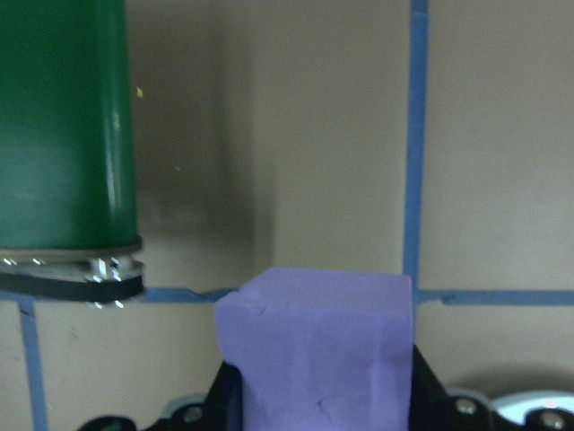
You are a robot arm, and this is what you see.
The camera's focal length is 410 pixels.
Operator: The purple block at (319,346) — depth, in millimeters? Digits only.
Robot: 130
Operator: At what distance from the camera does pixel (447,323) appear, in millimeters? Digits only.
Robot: 261
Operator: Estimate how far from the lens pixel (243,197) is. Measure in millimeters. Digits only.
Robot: 249
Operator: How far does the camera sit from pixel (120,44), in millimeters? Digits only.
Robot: 170
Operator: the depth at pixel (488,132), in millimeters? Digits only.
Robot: 241
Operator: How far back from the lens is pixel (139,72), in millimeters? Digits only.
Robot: 238
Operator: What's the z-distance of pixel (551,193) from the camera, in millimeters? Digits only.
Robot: 247
